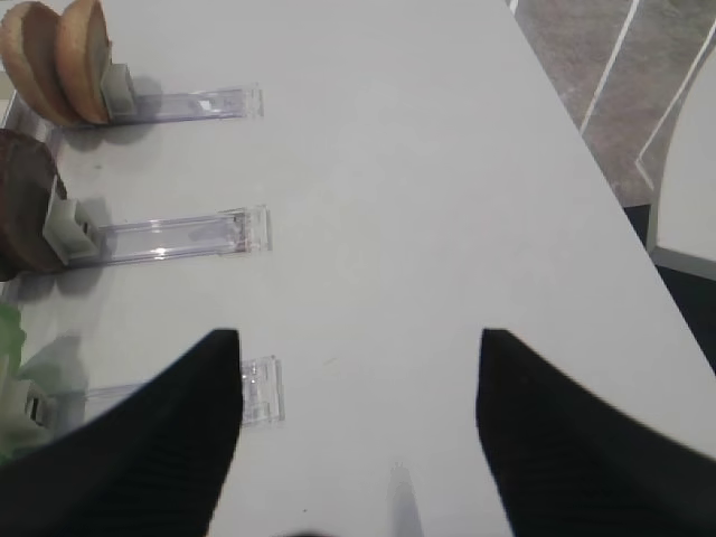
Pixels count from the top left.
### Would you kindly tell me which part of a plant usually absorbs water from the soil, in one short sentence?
The roots usually absorb water from the soil.

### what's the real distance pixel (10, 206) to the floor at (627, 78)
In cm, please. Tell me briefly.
About 173.6 centimetres apart.

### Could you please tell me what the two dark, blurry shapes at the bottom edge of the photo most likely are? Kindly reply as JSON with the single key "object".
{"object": "gripper fingers"}

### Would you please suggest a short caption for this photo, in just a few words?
Clear tracks on a white table

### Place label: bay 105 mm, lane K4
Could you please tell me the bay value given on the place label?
105 mm

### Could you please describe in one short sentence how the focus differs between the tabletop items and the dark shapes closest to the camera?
The tabletop items are fairly sharp, while the dark shapes closest to the camera are blurred.

